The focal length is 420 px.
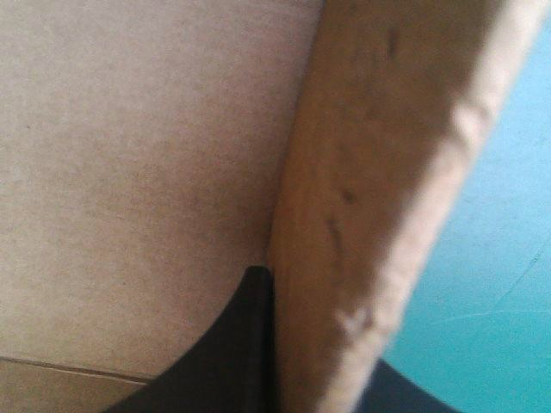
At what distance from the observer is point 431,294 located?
0.160m

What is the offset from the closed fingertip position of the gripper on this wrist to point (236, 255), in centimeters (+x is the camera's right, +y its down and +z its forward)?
(-1.5, -0.8, 2.8)

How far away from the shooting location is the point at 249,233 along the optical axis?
0.148m

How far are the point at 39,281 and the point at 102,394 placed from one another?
0.174 ft

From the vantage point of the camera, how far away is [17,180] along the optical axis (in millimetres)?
141

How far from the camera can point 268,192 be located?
143mm

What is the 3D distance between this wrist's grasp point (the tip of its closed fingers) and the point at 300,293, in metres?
0.025

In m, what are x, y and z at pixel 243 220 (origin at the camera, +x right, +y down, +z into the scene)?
(-0.011, 0.012, 0.147)

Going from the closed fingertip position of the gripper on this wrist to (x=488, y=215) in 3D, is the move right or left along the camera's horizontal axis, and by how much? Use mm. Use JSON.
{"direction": "right", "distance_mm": 73}

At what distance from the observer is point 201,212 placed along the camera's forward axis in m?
0.145

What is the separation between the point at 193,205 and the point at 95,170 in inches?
1.31

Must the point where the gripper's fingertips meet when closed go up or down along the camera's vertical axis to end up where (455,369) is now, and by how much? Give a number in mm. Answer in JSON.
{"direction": "down", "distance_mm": 41}

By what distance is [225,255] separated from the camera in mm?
151

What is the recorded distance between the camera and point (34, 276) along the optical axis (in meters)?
0.152

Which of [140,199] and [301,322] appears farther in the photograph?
[140,199]

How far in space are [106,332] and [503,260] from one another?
0.486ft

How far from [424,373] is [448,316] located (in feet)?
0.090

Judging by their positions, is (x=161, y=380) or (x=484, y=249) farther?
(x=484, y=249)

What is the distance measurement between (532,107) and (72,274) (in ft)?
0.540

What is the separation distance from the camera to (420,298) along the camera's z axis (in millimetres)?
160

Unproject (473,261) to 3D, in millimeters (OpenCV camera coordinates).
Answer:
(72, 27, 155)

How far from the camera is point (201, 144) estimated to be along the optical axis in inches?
5.43

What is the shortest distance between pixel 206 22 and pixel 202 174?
47mm

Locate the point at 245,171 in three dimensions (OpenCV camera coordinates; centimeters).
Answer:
(-1.0, -0.5, 14.1)

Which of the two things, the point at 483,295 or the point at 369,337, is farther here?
the point at 483,295
